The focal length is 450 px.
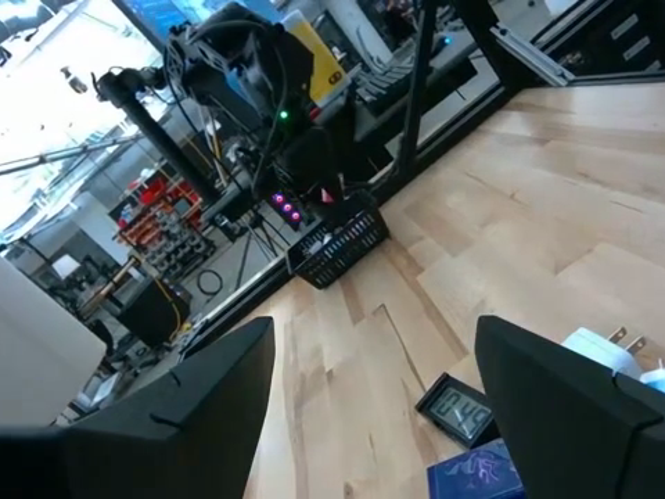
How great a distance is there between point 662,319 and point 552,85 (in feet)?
1.594

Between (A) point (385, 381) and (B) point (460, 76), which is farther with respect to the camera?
(B) point (460, 76)

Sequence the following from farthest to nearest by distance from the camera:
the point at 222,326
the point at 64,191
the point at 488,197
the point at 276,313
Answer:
the point at 64,191 → the point at 222,326 → the point at 276,313 → the point at 488,197

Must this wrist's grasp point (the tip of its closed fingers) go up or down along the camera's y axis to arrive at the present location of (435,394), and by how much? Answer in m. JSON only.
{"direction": "down", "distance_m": 0.081}

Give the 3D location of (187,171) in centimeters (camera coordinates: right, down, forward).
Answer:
(-37.4, -20.2, 116.3)

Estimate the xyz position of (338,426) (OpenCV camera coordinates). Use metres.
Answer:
(0.005, 0.150, 0.378)

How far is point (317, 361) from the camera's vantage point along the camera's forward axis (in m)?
0.491

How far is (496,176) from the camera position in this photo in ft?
1.777

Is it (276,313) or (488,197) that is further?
(276,313)

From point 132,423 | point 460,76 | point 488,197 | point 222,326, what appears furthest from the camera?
point 460,76

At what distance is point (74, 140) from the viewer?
372.7cm

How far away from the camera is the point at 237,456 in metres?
0.080

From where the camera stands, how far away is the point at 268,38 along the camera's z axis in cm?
48.8

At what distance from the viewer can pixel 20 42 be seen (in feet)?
11.335

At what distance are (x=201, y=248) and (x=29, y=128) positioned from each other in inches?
65.48

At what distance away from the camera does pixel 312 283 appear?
2.036 ft

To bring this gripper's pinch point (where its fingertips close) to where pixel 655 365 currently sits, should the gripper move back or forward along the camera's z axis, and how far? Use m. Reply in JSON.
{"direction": "forward", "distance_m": 0.125}

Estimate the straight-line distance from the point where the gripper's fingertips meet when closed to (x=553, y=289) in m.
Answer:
0.269

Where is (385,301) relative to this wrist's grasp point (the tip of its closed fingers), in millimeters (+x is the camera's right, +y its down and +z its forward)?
(47, 37, 381)

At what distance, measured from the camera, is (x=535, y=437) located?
0.080 metres

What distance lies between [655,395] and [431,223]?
0.503 meters

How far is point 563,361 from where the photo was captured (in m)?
0.079

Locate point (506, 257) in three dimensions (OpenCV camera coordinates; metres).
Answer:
(0.157, 0.007, 0.402)

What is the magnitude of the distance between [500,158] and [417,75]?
210 mm

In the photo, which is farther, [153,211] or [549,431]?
[153,211]

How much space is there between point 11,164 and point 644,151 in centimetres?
432.5

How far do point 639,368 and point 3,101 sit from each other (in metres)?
4.426
